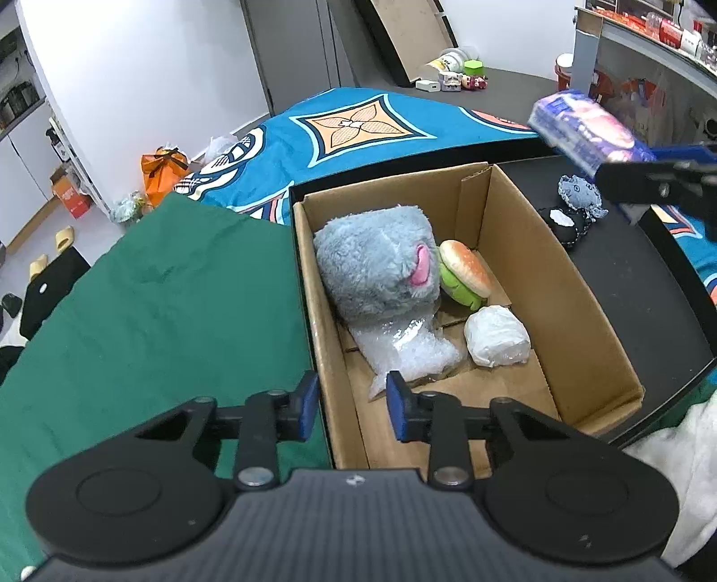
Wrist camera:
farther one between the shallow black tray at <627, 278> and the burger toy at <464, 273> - the shallow black tray
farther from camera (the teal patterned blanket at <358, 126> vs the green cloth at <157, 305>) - the teal patterned blanket
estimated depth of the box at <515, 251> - 22.3 cm
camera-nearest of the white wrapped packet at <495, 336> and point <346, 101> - the white wrapped packet at <495, 336>
